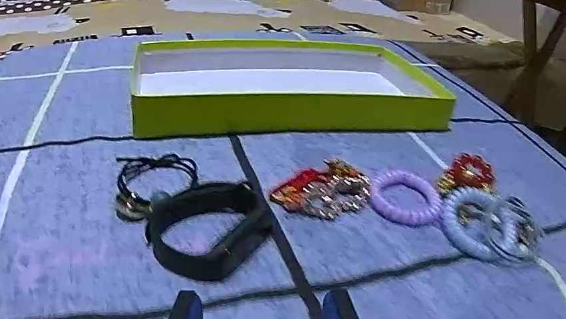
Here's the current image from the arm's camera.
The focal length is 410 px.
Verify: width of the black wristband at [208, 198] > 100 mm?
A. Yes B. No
B. No
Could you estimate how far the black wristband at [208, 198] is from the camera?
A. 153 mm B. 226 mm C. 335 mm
B. 226 mm
